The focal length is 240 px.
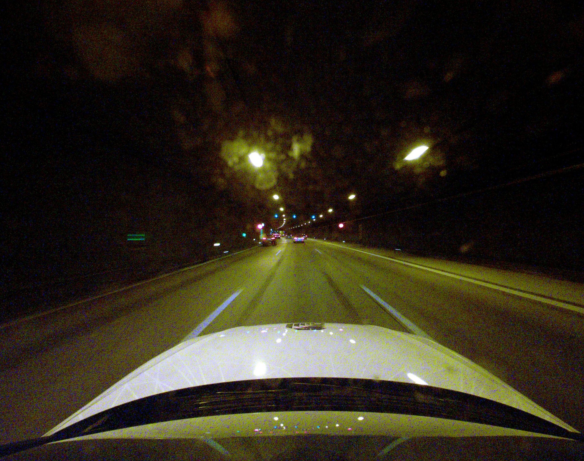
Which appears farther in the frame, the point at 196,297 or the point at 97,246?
the point at 97,246

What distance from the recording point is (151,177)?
446 inches

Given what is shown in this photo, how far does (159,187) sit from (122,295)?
7155 millimetres

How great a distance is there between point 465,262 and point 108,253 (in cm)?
1532

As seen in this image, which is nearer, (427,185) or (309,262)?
(309,262)

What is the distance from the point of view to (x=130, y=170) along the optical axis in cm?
1002

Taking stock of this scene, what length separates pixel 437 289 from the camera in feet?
20.2

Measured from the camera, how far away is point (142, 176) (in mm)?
10811

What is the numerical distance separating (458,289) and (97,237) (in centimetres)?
1131

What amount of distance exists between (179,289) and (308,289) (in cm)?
368

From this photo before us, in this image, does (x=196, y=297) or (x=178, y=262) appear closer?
(x=196, y=297)

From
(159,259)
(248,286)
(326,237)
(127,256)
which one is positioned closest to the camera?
(248,286)

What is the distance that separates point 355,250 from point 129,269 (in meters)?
16.9

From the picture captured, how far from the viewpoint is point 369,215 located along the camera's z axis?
1190 inches

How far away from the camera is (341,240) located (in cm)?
4711

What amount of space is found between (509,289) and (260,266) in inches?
349

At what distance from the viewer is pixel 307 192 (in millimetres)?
20418

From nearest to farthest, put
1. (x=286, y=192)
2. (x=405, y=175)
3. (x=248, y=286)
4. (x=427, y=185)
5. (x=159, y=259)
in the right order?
(x=248, y=286) < (x=159, y=259) < (x=405, y=175) < (x=427, y=185) < (x=286, y=192)

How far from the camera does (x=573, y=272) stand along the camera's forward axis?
7530mm

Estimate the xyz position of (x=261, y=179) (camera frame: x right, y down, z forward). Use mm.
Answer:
(-1962, -3351, 15875)

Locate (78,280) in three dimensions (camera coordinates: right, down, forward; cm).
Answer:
(-661, 152, 769)

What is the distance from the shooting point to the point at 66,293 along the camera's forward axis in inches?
247

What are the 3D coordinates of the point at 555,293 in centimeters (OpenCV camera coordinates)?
(635, 150, 544)
